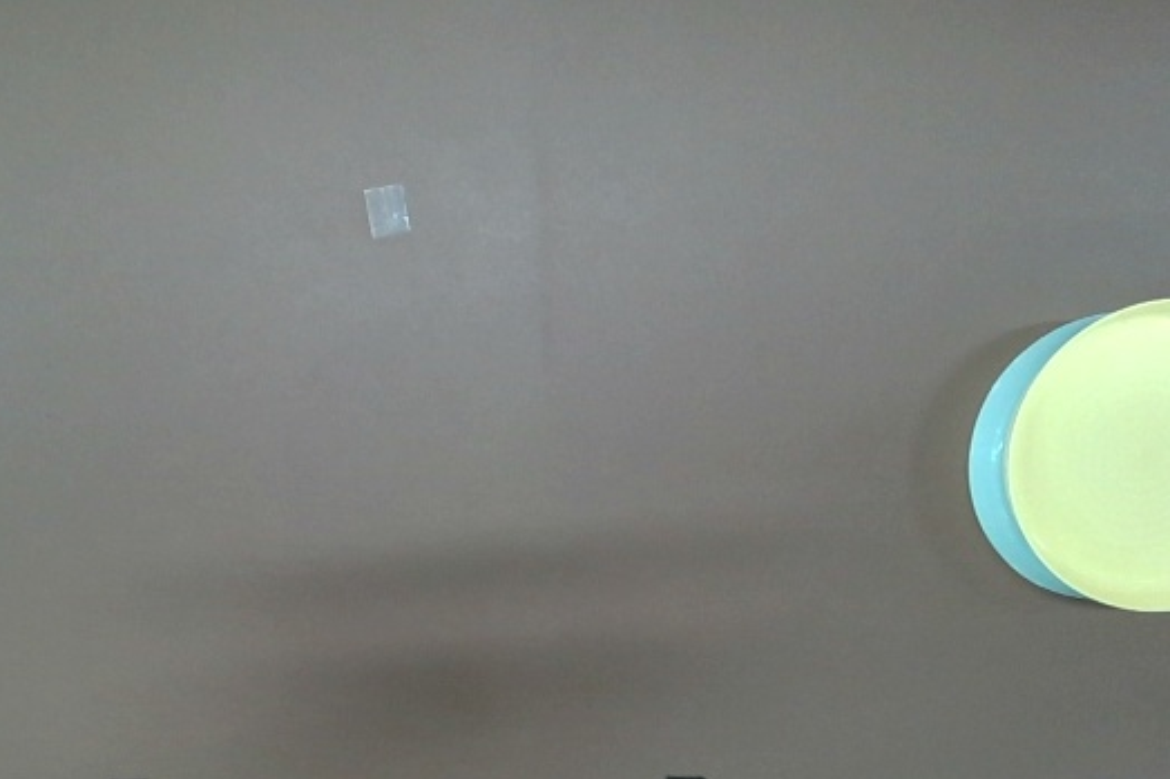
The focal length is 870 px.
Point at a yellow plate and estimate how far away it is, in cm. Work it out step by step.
Pixel: (1106, 451)
Opposite edges: (1088, 327), (1088, 594)
Size in the image = 594 - 327 = 267 px
Actual size: about 16.2 cm
Distance = focal length * actual size / size in the image = 870 * 16.2 / 267 = 52.8 cm
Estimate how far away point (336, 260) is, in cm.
53.6
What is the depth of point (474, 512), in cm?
55.3
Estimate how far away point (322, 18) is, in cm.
51.9
